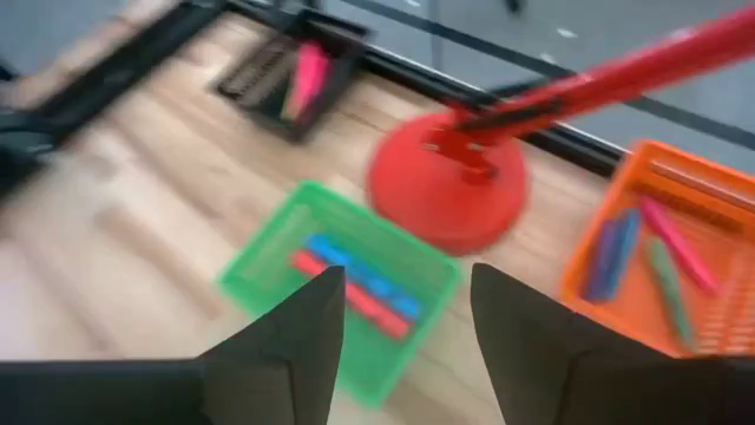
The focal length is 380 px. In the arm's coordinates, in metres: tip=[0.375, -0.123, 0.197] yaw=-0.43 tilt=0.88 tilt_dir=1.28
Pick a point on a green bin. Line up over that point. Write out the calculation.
Green bin: at (280, 274)
Spot straight below the gripper: (433, 372)
Gap right in the picture: about -0.129 m
Gap up in the picture: about 0.082 m
Picture right, in the arm's axes = (cos(yaw), sin(yaw)) = (cos(-0.43), sin(-0.43)) = (0.909, -0.417)
Picture up, in the arm's axes = (-sin(yaw), cos(yaw)) = (0.417, 0.909)
Move = gap right * picture right + gap up * picture up = -0.129 * (0.909, -0.417) + 0.082 * (0.417, 0.909) = (-0.083, 0.128) m
Target = tip + move = (0.375, -0.123) + (-0.083, 0.128) = (0.292, 0.005) m
Length of the move = sqrt((-0.083)^2 + 0.128^2) = 0.153 m
Already lined up (within 0.02 m)? 0.153 >= 0.02, so no
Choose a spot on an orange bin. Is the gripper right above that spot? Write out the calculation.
Orange bin: at (661, 255)
Spot straight below the gripper: (433, 372)
Gap right in the picture: about 0.188 m
Gap up in the picture: about 0.083 m
Picture right, in the arm's axes = (cos(yaw), sin(yaw)) = (cos(-0.43), sin(-0.43)) = (0.909, -0.417)
Picture up, in the arm's axes = (-sin(yaw), cos(yaw)) = (0.417, 0.909)
Move = gap right * picture right + gap up * picture up = 0.188 * (0.909, -0.417) + 0.083 * (0.417, 0.909) = (0.206, -0.003) m
Target = tip + move = (0.375, -0.123) + (0.206, -0.003) = (0.581, -0.126) m
Length of the move = sqrt(0.206^2 + (-0.003)^2) = 0.206 m
Lined up (within 0.02 m)? 0.206 >= 0.02, so no
